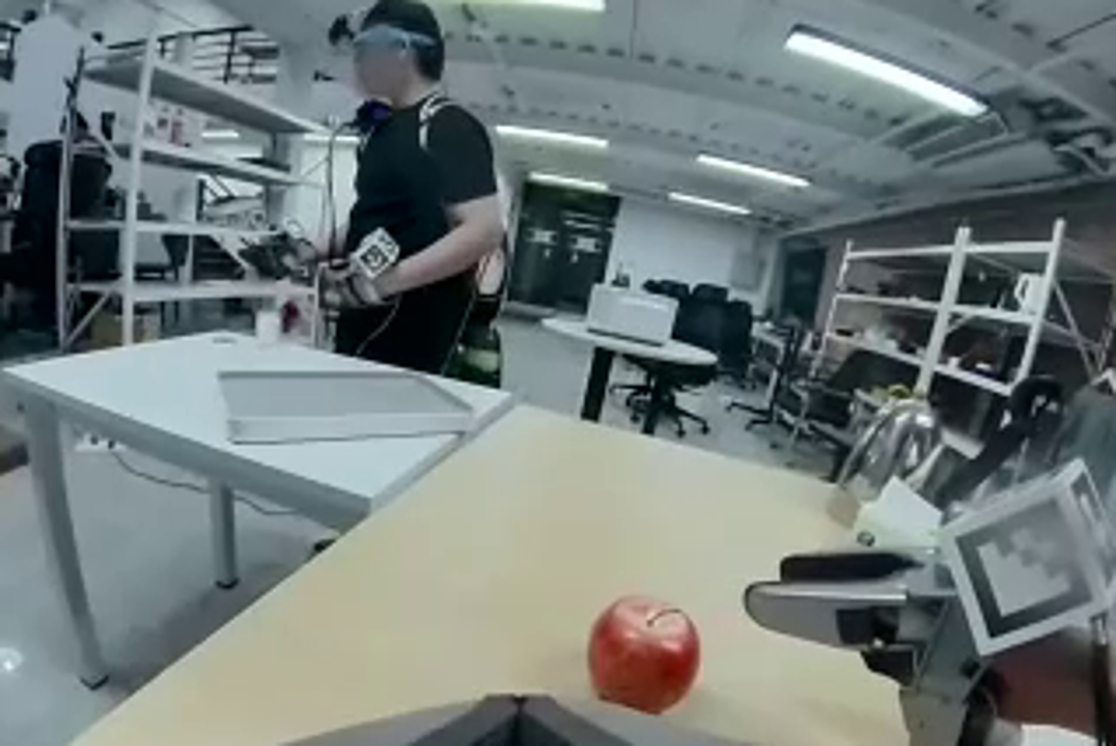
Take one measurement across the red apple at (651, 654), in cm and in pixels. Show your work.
True span ≈ 7.4 cm
Edges: (589, 654), (701, 654)
Apparent span = 701 - 589 = 112 px
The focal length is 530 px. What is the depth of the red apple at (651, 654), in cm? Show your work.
Distance from the camera = focal length * true span / apparent span = 530 * 7.4 / 112 = 35.0 cm
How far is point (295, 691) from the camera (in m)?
0.310
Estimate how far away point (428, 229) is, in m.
1.190
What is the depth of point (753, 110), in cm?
352.4
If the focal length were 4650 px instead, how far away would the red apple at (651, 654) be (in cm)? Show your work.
Distance from the camera = focal length * true span / apparent span = 4650 * 7.4 / 112 = 307.2 cm
